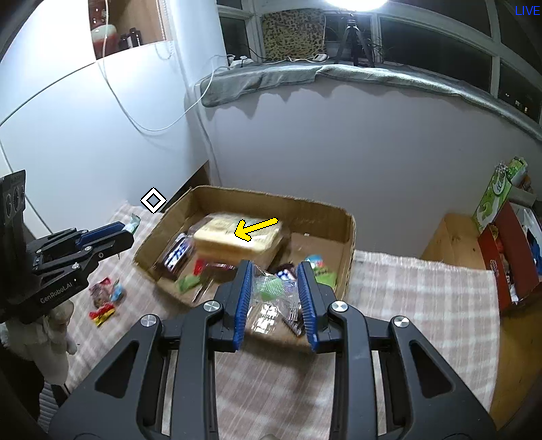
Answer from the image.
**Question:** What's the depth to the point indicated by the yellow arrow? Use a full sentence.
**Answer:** In camera coordinates, the point indicated by the yellow arrow has a depth of 0.245 m.

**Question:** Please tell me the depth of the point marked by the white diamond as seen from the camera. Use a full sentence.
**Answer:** The picture puts the point marked by the white diamond at a depth of 0.579 m.

